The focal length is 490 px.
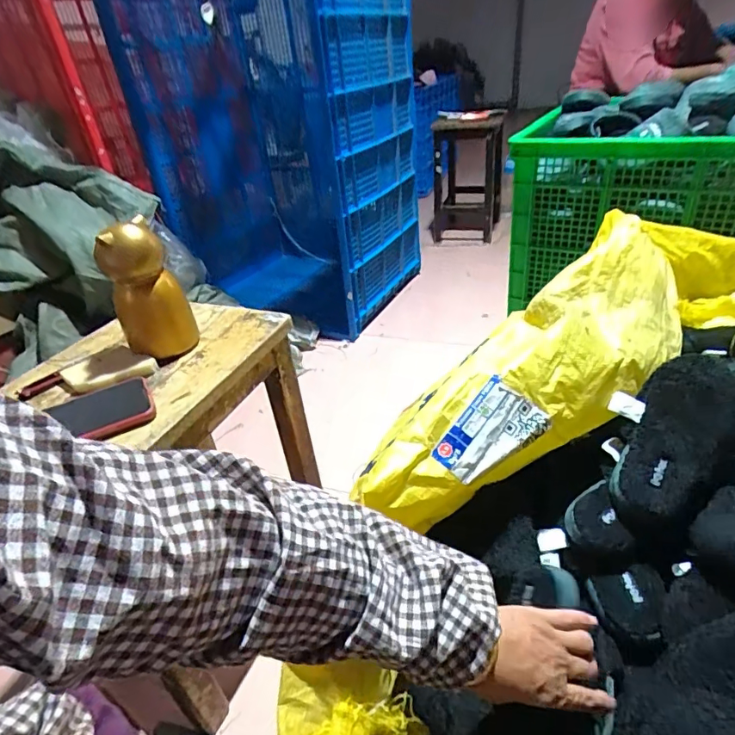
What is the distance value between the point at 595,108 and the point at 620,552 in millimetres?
980

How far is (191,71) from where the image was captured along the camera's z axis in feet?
5.19

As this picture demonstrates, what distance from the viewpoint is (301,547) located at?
0.29 meters

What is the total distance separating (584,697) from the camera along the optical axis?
416mm

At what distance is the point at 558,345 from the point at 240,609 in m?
0.49

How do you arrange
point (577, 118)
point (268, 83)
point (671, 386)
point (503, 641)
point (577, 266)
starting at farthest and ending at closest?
point (268, 83) > point (577, 118) > point (577, 266) > point (671, 386) > point (503, 641)

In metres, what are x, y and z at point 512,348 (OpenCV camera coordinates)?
(0.187, -0.025, 0.633)

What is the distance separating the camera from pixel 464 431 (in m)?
0.58

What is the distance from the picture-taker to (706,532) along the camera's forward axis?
524 mm

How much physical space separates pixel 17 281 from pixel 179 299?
1.06 meters

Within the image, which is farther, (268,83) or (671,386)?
(268,83)

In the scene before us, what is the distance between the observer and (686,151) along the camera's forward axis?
842 millimetres

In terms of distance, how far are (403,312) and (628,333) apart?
1.04 m

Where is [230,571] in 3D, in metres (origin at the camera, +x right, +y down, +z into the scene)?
(-0.076, 0.112, 0.271)

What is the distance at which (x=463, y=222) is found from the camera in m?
2.12

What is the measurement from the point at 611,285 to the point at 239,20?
1.86 metres

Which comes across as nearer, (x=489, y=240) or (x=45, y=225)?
(x=45, y=225)

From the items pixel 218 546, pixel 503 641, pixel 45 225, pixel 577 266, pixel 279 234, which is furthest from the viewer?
pixel 279 234

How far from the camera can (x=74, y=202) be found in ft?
4.47

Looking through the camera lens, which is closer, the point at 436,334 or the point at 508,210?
the point at 436,334

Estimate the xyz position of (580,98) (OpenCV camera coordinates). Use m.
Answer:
(0.477, -0.602, 1.097)

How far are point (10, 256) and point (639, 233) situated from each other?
152.0 centimetres

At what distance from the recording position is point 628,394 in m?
0.62
